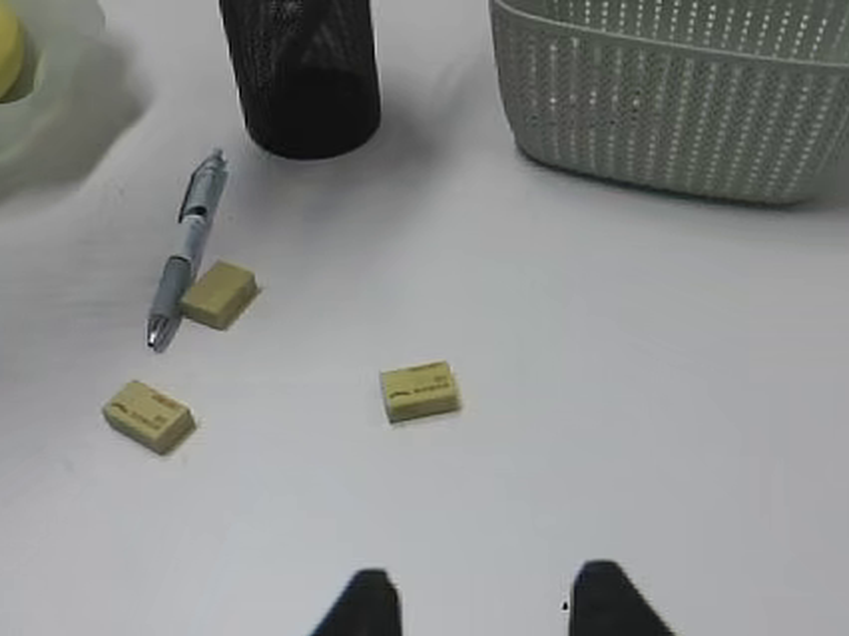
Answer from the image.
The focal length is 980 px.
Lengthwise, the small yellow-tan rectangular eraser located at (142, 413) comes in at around 3.4 centimeters.
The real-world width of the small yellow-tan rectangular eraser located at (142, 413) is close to 2.2 centimeters.
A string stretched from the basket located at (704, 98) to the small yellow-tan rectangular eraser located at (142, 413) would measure 29.3 centimeters.
